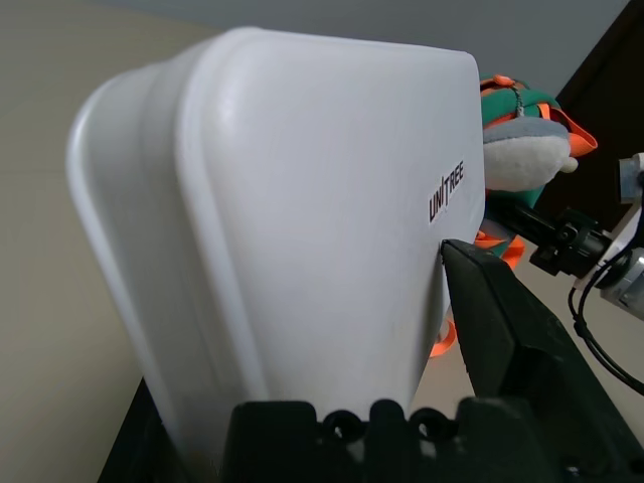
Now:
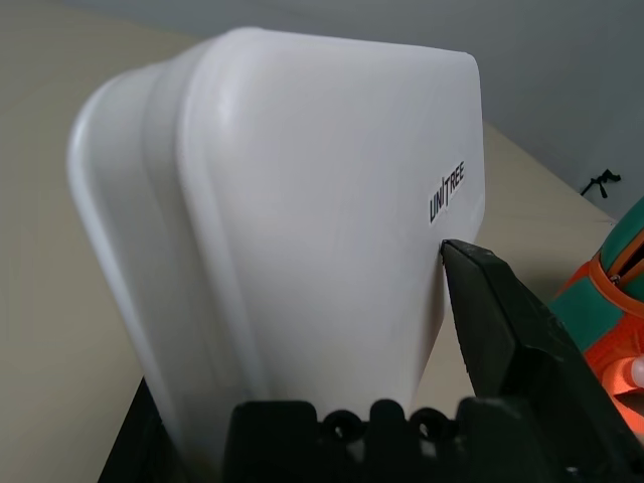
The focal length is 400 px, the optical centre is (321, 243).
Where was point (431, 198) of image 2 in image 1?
moved
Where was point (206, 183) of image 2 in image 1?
moved
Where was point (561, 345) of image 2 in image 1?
on the gripper
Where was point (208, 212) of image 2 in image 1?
moved
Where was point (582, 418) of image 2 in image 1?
on the gripper
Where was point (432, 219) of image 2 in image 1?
moved
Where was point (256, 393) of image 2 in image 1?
moved
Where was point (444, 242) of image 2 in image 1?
on the gripper
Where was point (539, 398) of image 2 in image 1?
on the gripper
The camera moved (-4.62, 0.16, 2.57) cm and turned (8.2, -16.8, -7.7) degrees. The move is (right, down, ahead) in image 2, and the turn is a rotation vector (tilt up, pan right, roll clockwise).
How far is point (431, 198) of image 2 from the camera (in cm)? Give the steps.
Match in image 1: it moved, so can't triangulate
Depth by eye ~ 12.8 cm
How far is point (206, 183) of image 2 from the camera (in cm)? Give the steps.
Match in image 1: it moved, so can't triangulate
Depth by eye ~ 5.8 cm
